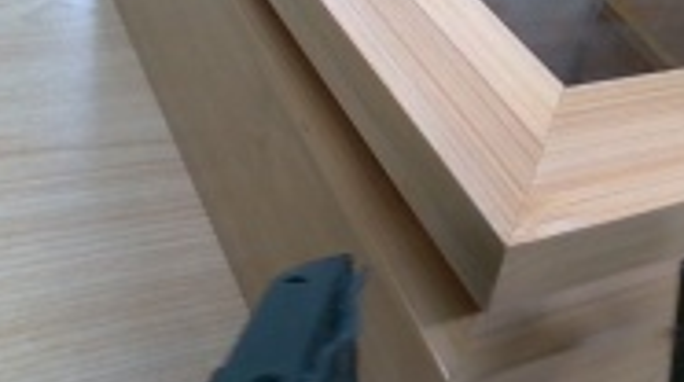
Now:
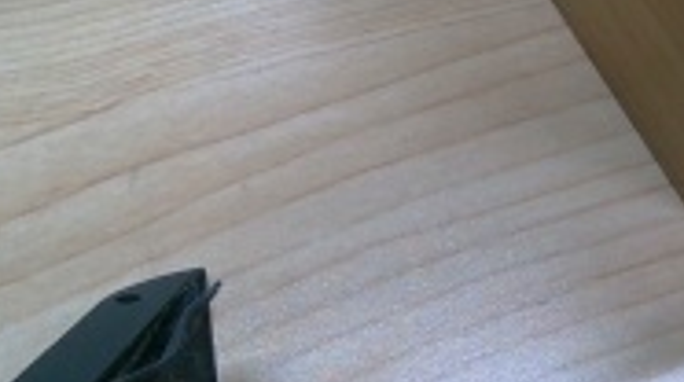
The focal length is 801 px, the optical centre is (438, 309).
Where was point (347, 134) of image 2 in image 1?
out of view
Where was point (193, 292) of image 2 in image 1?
on the gripper
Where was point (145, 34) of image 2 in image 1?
out of view
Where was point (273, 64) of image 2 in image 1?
out of view
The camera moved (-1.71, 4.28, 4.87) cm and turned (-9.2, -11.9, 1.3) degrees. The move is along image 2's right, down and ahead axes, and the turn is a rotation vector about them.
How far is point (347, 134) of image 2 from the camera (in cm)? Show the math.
In image 1: out of view, so can't triangulate
Depth by eye ≈ 12.8 cm
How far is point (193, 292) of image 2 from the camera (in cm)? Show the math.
In image 1: it moves with the camera, so can't triangulate
Depth by eye ≈ 8.6 cm
